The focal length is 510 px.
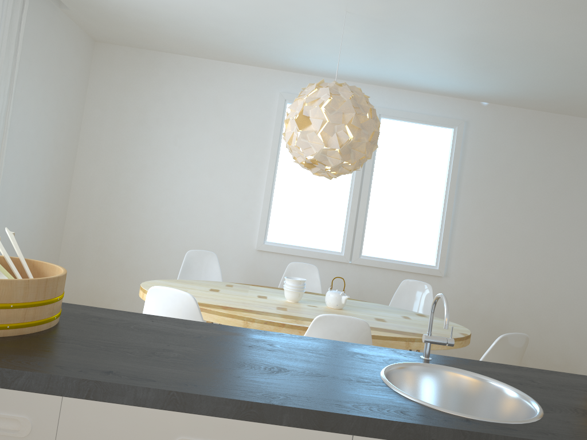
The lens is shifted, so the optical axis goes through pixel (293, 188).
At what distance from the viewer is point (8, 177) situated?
379 cm

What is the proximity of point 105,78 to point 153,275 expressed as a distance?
2.01 m

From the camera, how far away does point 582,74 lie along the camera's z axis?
3.93 metres

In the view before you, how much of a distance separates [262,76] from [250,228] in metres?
1.53

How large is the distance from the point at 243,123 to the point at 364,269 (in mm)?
1895

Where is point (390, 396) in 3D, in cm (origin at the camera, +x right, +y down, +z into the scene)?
(23, 49, 120)

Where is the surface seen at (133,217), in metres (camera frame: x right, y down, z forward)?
(-1.57, 0.30, 4.99)

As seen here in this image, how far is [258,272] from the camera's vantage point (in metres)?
5.01

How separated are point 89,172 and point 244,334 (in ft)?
12.9

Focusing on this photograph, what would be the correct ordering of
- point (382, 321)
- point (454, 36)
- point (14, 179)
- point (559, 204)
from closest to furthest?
point (382, 321) → point (454, 36) → point (14, 179) → point (559, 204)

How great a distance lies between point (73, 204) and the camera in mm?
4971

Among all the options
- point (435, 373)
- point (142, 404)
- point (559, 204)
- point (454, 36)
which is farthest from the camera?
point (559, 204)

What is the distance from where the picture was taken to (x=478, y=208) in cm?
512

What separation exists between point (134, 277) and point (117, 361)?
13.1 feet

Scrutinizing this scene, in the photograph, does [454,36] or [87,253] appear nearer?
[454,36]

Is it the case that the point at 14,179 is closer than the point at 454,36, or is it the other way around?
the point at 454,36

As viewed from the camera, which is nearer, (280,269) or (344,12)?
(344,12)

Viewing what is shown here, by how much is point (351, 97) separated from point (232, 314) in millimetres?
1477

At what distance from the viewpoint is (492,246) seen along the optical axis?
5111 millimetres

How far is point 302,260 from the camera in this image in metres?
5.03

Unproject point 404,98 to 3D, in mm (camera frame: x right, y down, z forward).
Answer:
(1127, -908, 5128)

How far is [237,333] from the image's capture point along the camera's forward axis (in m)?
1.56

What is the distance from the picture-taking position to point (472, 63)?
4.04 metres
